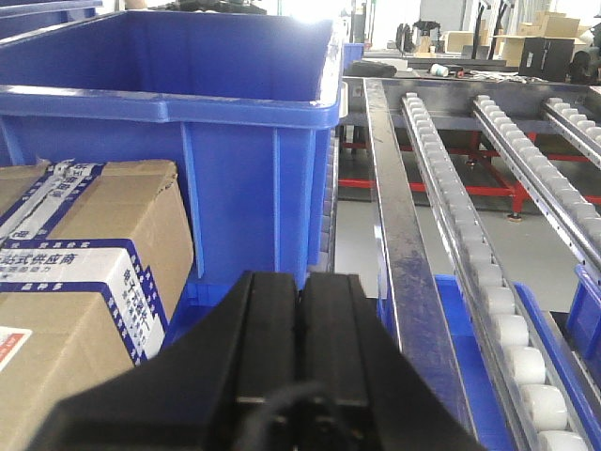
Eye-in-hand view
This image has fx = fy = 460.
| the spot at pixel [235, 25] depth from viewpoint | 69.5 centimetres. |
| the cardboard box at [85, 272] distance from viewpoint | 24.9 centimetres. |
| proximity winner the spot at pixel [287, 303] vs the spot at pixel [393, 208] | The spot at pixel [287, 303]. |
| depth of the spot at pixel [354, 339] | 8.8 centimetres. |
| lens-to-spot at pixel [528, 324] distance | 37.4 centimetres. |
